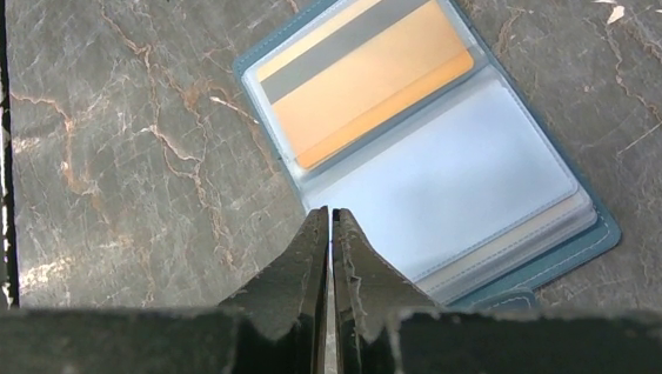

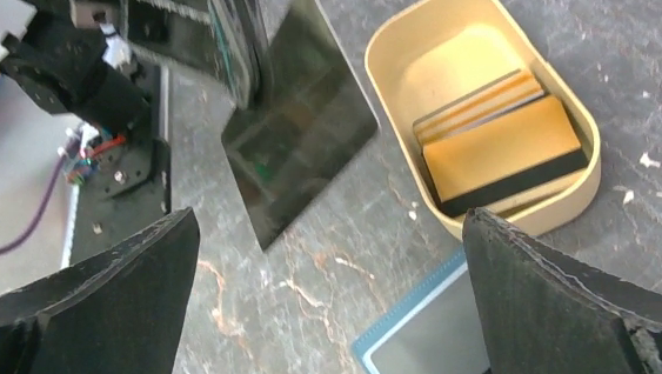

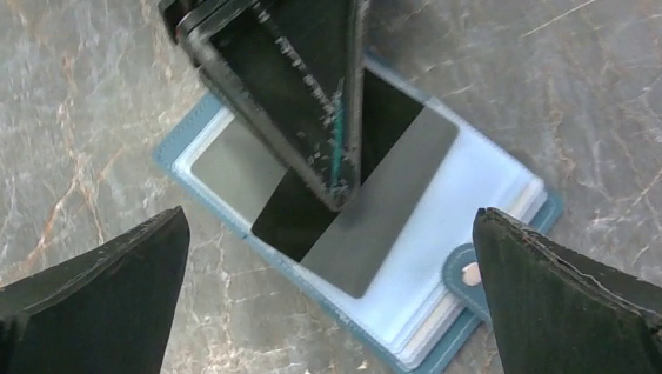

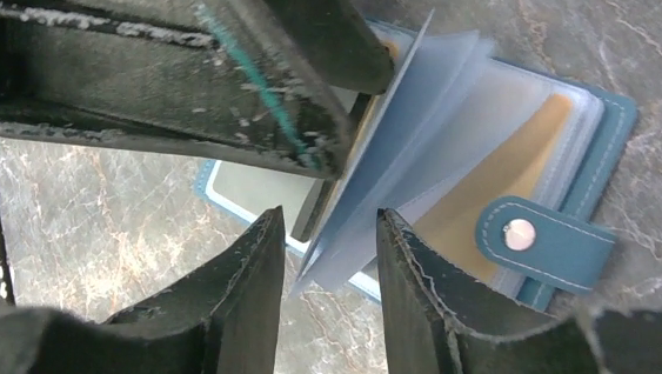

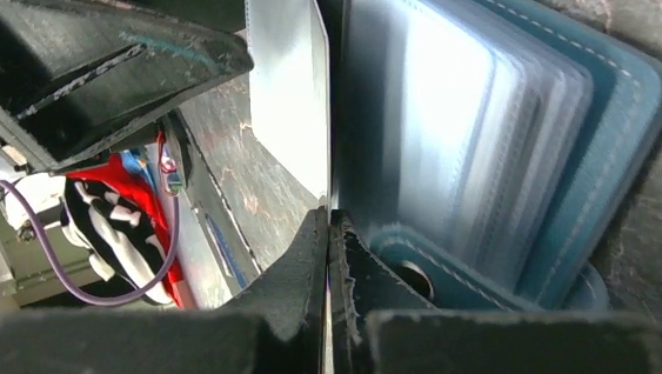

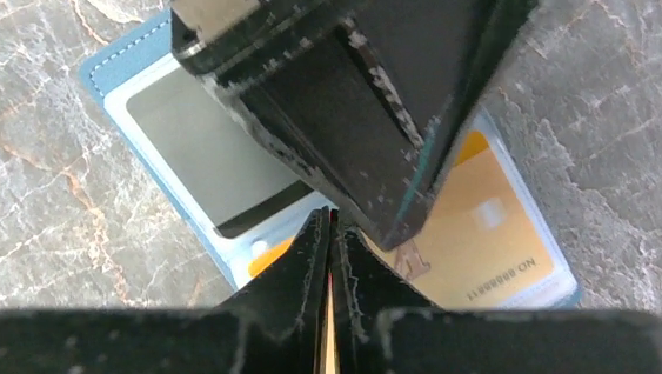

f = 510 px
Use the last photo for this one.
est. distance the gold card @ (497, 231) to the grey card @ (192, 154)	10.0 centimetres
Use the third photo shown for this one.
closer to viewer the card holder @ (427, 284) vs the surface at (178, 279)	the surface at (178, 279)
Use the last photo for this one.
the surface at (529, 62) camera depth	16.4 centimetres
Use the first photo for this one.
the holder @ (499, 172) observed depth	18.5 centimetres
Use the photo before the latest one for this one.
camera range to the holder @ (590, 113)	8.5 centimetres
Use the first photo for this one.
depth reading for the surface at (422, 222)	19.5 centimetres
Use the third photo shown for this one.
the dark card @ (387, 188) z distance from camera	21.5 centimetres
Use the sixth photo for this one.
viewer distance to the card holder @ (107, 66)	15.5 centimetres
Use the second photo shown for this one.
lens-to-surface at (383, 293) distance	33.0 centimetres
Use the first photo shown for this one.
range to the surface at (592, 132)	18.9 centimetres
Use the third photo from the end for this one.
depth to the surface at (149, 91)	10.1 centimetres
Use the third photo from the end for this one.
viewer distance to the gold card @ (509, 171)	16.9 centimetres
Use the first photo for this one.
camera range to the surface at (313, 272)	9.6 centimetres
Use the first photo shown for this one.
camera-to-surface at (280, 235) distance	23.4 centimetres
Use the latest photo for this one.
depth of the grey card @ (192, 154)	16.3 centimetres
